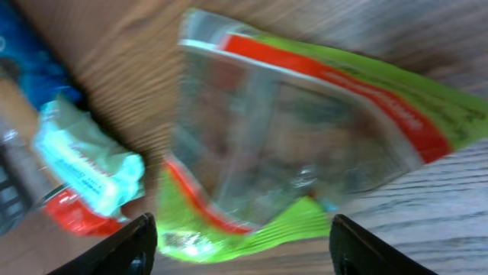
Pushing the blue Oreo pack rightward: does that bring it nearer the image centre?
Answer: Yes.
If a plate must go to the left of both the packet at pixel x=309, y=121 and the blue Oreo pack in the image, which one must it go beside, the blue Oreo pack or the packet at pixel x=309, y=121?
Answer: The blue Oreo pack.
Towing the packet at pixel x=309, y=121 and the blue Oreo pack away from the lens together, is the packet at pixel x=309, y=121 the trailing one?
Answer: Yes.
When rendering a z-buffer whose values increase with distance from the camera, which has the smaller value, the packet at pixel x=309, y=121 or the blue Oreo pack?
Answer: The packet.
